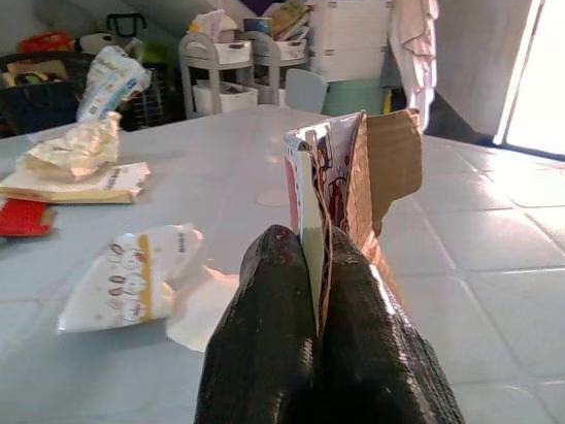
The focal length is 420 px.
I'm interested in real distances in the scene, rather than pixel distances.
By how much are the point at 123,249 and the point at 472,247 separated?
30.9 cm

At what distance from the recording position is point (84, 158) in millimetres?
510

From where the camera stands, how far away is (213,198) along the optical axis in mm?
479

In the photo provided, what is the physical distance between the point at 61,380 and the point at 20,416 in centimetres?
2.6

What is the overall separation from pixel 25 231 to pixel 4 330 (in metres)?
0.135

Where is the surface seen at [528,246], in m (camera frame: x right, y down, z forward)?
(0.230, 0.032, 0.406)

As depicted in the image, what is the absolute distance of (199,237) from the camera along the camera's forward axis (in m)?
0.298

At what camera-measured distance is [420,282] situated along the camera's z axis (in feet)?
1.138

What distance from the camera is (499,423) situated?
23.0 cm

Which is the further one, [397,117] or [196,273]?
[196,273]

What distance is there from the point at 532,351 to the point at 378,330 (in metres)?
0.271

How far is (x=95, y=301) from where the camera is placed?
0.870 feet

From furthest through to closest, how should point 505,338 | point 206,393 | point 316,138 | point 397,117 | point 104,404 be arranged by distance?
point 505,338 → point 104,404 → point 397,117 → point 316,138 → point 206,393

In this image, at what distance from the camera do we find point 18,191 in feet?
1.451

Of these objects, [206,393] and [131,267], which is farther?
[131,267]

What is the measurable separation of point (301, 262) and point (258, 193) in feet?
1.393

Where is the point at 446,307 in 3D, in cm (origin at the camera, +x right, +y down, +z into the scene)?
(12.1, 7.1, 31.8)

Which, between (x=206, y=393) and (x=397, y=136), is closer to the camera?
(x=206, y=393)

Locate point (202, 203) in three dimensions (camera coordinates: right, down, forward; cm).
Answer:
(-9.0, -0.9, 46.7)

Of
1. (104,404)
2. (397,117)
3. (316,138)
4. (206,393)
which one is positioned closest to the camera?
(206,393)

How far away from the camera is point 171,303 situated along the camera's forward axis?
10.68 inches

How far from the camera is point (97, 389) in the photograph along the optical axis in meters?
0.236

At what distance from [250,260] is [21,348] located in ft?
0.843
